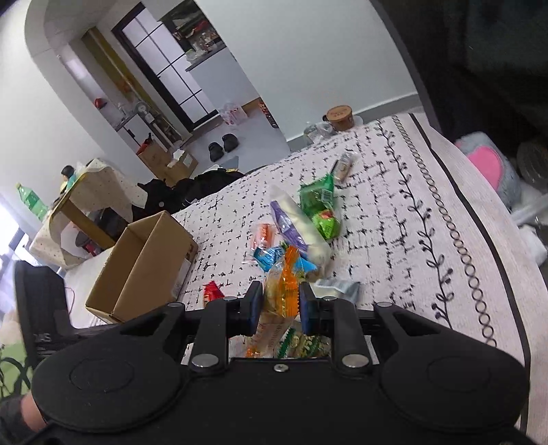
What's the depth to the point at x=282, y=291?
~0.127 metres.

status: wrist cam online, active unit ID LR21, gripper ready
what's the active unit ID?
The active unit ID is LR21.

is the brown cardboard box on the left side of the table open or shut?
It's open at the top.

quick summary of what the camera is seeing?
A black gripper is over a table with a white and dark patterned cloth, with an orange packet at its fingers, other colourful packets nearby and a cardboard box to the left.

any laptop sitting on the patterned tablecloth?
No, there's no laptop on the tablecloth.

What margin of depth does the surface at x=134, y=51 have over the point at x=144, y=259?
~1.871 metres.

